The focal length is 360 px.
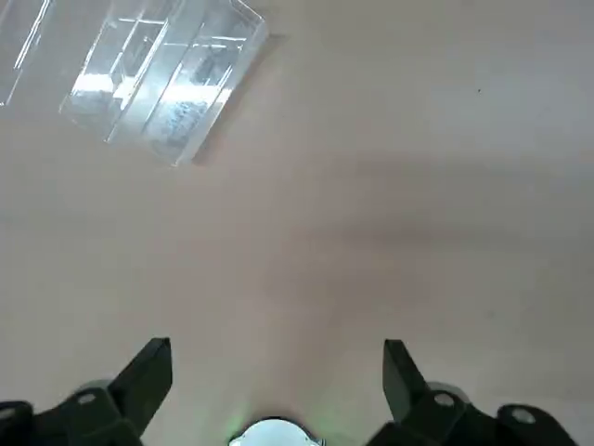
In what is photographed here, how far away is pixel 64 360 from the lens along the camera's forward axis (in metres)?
0.685

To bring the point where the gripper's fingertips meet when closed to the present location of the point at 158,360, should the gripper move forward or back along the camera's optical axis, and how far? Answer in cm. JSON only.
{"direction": "back", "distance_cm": 2.7}

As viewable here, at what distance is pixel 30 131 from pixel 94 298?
0.299 meters

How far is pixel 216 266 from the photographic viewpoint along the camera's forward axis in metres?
0.630

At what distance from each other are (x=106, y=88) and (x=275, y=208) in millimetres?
318

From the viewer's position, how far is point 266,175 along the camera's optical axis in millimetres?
585

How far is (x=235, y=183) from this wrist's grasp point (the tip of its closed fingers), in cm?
46.1

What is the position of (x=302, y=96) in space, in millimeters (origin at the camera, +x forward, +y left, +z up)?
(551, -5, 202)

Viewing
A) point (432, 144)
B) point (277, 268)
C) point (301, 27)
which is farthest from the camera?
point (277, 268)

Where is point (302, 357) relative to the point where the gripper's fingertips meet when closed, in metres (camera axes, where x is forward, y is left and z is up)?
(0.523, -0.015, -0.193)

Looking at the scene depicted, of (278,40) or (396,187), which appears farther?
(396,187)

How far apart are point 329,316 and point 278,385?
178mm

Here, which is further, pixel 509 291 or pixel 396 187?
pixel 509 291

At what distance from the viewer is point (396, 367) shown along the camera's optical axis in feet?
0.386

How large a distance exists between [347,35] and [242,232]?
1.136 feet

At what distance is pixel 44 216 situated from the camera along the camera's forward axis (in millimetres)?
607

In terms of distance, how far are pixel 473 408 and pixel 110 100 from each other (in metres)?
0.618

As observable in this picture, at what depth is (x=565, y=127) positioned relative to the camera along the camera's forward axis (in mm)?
559

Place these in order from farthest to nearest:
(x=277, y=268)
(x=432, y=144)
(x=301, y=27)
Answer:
(x=277, y=268)
(x=432, y=144)
(x=301, y=27)

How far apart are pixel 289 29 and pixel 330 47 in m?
0.067

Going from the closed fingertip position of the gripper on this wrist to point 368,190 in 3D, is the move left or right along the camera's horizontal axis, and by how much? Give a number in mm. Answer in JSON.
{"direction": "right", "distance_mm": 122}

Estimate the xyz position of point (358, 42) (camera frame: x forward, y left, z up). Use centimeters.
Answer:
(52.9, -8.9, 27.5)

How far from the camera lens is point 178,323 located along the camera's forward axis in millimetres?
662

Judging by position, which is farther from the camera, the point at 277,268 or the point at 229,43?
the point at 277,268

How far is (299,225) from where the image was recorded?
0.608 meters

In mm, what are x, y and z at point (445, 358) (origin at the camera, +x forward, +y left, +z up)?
(675, -276, -245)

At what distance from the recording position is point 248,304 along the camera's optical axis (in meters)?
0.649
